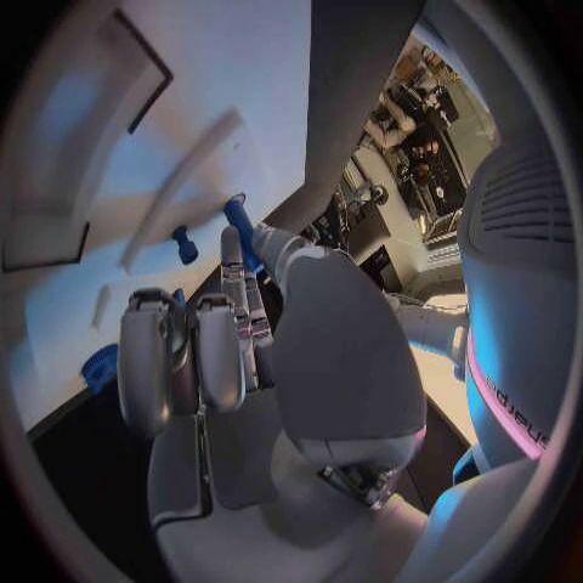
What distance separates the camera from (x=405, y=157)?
5.890ft

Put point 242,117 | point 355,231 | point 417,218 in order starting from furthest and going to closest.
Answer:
1. point 417,218
2. point 355,231
3. point 242,117

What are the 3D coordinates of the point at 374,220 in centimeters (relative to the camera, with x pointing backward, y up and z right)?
(-131.9, 52.0, 79.8)

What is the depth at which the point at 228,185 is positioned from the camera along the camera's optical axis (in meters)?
0.10

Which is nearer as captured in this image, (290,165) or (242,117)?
(242,117)

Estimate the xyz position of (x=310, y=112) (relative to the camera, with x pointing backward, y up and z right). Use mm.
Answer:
(-94, 108, 17)

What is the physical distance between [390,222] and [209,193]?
10.308 ft

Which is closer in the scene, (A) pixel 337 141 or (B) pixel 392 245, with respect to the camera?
(A) pixel 337 141

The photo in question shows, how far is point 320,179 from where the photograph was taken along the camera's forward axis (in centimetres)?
24.7

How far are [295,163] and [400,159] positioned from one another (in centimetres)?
293.2

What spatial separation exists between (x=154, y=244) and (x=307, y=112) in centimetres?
13.2

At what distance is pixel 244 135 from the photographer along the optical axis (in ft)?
0.26

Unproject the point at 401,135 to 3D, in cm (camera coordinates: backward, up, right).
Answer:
(-141.3, 159.3, 145.2)

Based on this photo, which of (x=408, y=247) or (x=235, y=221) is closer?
(x=235, y=221)

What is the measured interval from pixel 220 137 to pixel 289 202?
183 mm

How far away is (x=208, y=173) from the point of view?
79mm

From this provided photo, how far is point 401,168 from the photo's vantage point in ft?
6.47

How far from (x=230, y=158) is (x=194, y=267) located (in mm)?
117

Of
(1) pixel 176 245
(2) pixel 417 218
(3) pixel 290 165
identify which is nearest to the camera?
(1) pixel 176 245

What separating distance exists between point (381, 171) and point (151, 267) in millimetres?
3218

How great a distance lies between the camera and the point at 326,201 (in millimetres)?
433

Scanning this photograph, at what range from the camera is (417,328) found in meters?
0.35

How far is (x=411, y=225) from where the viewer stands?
2391mm
